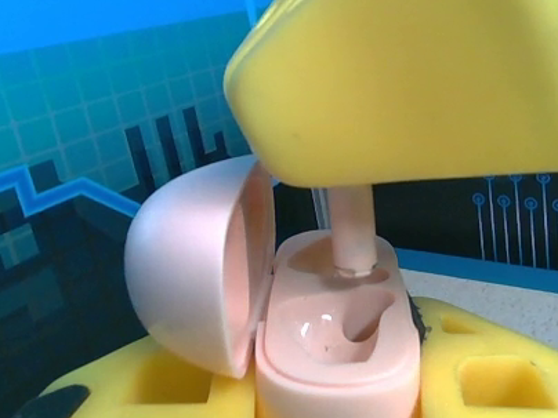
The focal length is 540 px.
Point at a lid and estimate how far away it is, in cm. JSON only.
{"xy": [200, 239], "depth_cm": 6.2}
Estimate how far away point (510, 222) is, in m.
0.75
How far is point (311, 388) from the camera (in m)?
0.06
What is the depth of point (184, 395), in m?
0.07
